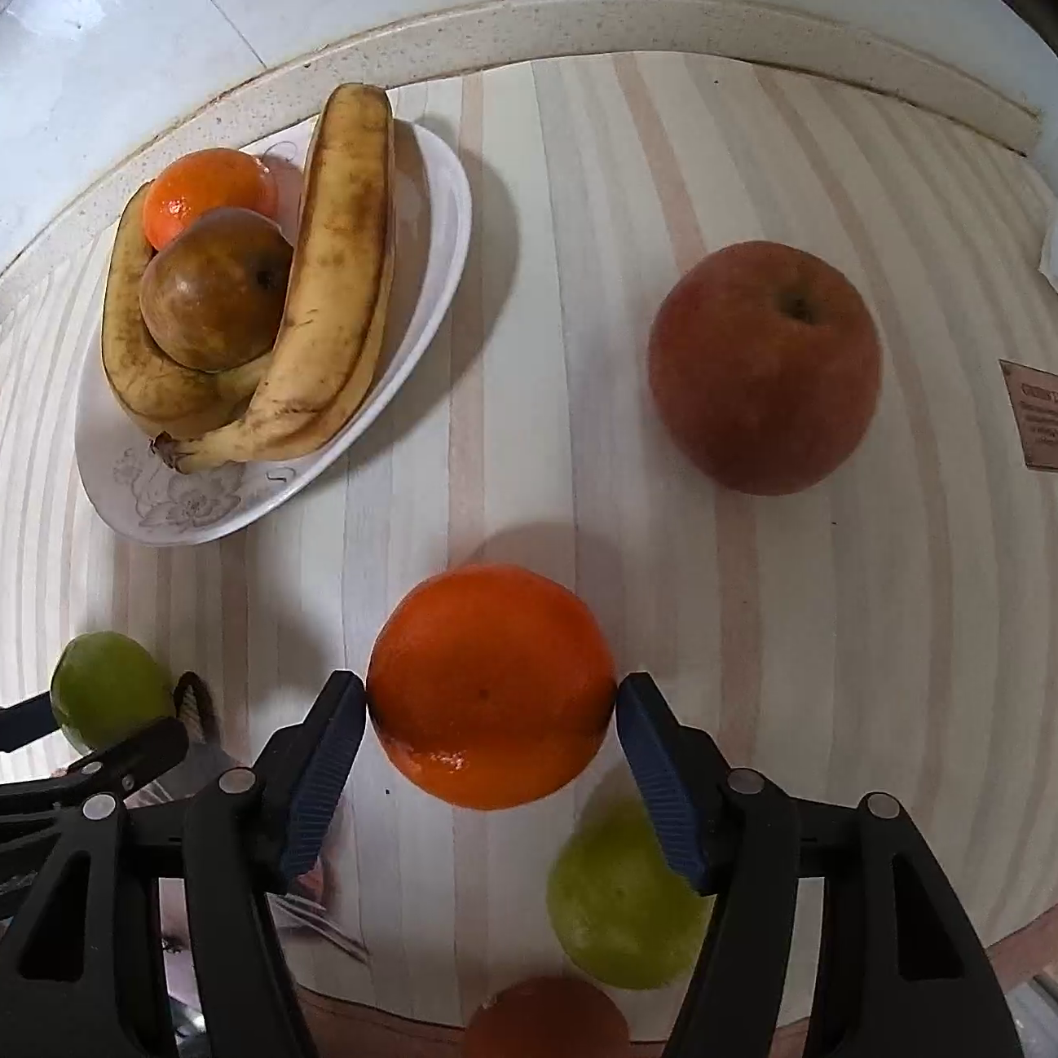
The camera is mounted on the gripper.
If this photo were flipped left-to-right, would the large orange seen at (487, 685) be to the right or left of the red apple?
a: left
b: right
b: right
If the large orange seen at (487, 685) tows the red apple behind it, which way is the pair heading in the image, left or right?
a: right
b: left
b: left
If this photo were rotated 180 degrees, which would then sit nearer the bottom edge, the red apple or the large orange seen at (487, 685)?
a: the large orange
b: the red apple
b: the red apple
